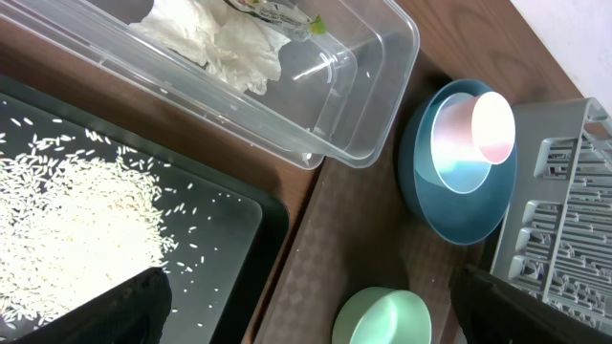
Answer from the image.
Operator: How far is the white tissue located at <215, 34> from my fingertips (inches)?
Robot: 8.3 in
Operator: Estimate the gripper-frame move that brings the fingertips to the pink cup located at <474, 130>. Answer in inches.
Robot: right by 6.6 in, down by 1.0 in, forward by 9.0 in
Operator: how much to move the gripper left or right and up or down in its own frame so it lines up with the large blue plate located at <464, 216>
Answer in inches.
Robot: right by 8.2 in, down by 6.4 in
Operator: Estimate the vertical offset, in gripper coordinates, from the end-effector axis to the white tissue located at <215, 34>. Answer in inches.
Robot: up by 2.5 in
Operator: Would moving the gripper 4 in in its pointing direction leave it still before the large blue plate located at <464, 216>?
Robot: yes
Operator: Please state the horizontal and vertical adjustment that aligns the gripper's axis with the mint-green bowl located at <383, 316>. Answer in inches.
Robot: right by 3.6 in, down by 9.9 in
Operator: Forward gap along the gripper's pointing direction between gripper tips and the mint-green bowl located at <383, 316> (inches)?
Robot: 7.5 in
